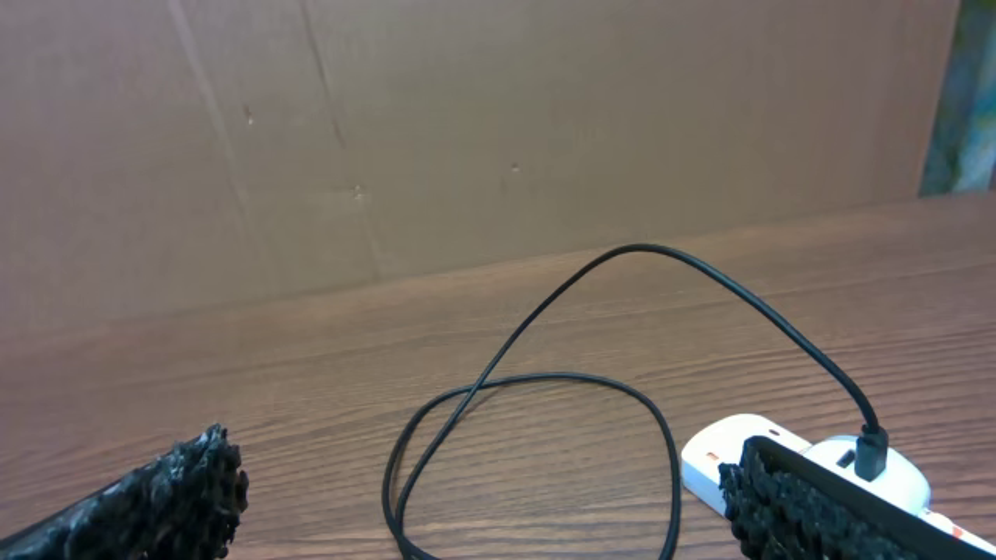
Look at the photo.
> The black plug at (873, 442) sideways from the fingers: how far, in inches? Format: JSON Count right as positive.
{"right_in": 6.5}
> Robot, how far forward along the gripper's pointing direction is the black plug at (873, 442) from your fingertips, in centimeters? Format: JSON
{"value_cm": 9.7}
